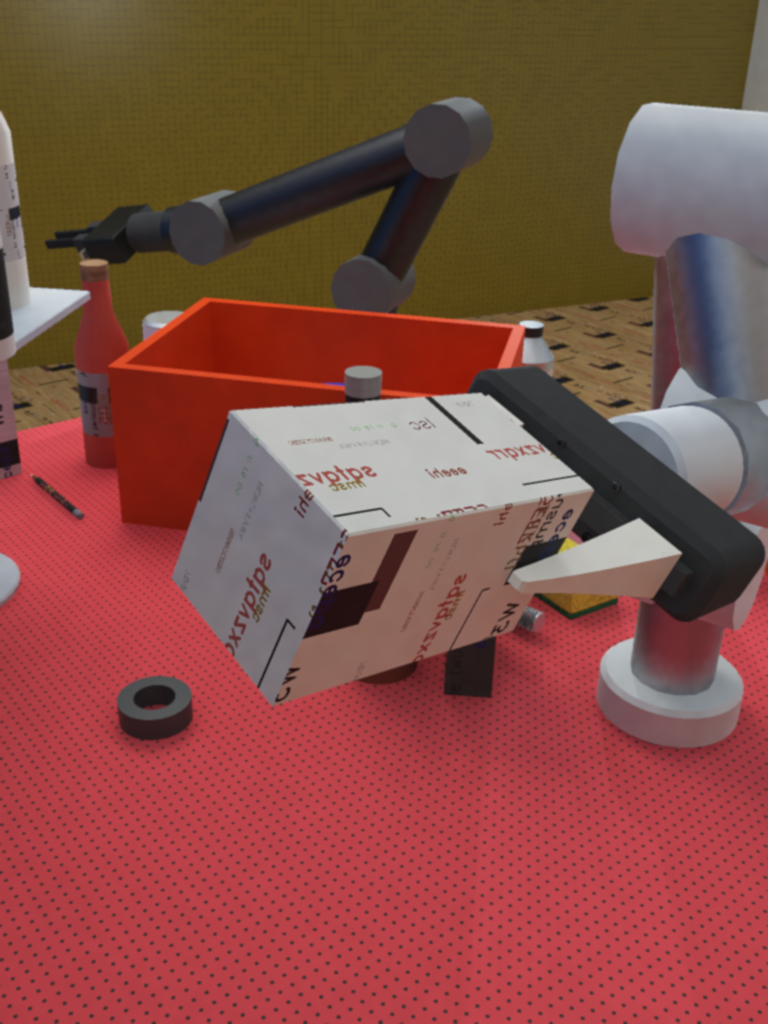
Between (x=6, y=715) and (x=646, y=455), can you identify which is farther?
(x=6, y=715)

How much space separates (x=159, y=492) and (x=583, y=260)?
3.710m

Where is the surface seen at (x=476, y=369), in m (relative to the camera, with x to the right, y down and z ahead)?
(0.105, -0.162, 1.231)

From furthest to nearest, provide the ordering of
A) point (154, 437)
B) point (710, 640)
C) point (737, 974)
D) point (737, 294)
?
point (154, 437) → point (710, 640) → point (737, 974) → point (737, 294)

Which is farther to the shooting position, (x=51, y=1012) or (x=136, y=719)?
(x=136, y=719)

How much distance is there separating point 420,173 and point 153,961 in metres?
1.047

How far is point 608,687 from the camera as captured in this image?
0.836 m

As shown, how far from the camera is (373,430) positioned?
0.383 m

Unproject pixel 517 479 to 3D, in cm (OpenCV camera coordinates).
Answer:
(4.9, -1.2, 39.4)

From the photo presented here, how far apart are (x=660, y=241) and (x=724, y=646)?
455 mm

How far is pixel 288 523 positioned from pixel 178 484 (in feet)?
2.525

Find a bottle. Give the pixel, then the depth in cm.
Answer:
[94, 361], 118.8 cm

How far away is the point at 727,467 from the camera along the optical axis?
535 millimetres

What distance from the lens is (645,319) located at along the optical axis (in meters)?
4.417

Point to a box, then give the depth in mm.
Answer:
(369,535), 331 mm

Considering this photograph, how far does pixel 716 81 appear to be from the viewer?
14.496 feet

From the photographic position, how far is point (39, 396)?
345.6 cm

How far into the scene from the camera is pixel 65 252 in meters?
3.595

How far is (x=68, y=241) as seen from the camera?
1653mm
